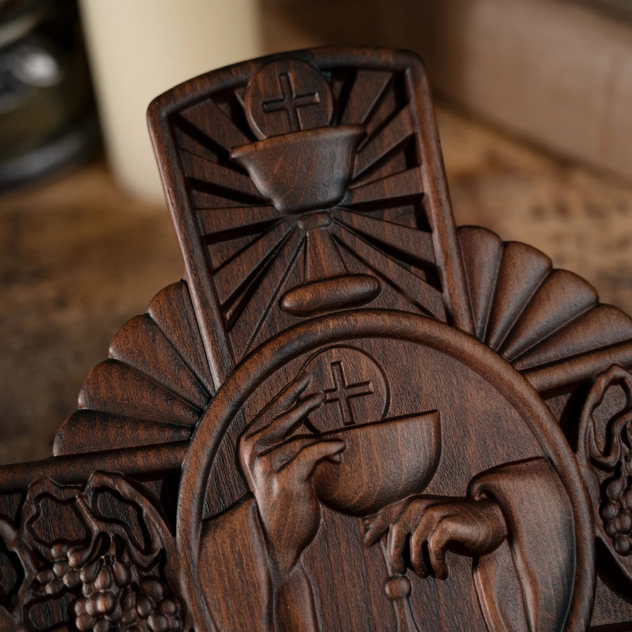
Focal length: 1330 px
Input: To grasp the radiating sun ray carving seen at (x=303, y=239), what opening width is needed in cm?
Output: roughly 4.9 cm
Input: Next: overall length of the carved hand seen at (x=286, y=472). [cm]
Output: It's about 3.8 cm long.
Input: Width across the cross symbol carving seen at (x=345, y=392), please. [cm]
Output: The cross symbol carving seen at (x=345, y=392): about 1.0 cm.
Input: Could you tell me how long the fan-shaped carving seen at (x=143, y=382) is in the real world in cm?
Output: It's 3.8 cm long.
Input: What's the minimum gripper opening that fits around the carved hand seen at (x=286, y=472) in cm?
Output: My estimate is 1.9 cm.
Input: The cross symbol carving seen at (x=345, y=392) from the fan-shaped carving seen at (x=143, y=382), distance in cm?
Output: roughly 4.3 cm
